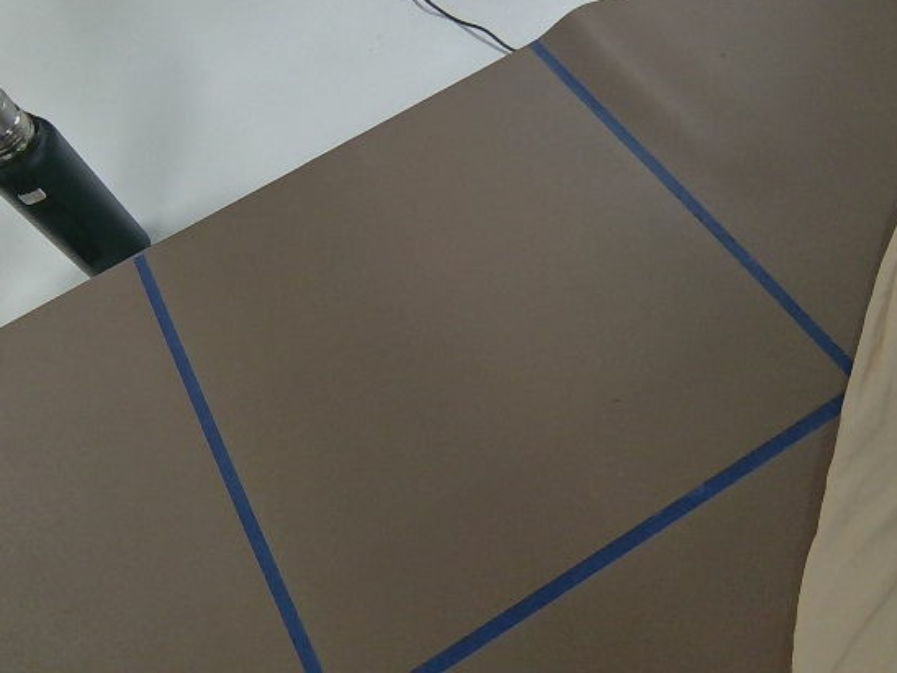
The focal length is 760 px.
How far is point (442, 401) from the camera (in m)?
0.547
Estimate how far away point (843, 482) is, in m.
0.476
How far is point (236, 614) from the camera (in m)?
0.498
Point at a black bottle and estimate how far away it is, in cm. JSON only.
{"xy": [51, 197], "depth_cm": 63.7}
